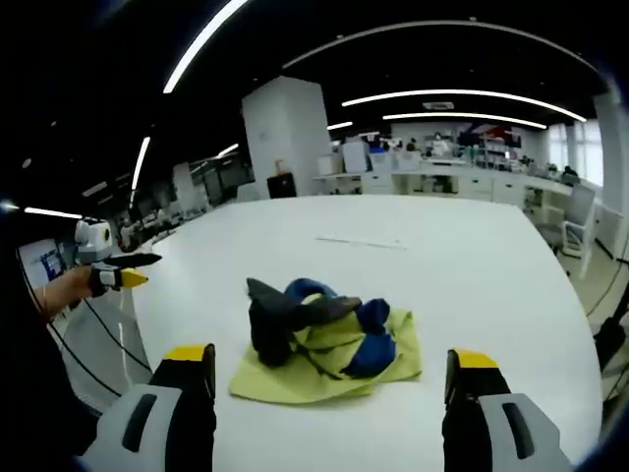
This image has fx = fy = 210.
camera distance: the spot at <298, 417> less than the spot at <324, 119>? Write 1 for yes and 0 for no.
1

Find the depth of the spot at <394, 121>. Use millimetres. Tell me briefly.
Looks like 5678 mm.

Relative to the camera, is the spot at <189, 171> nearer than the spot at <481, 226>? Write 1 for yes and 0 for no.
0

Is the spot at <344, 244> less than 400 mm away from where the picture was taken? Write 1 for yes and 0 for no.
0

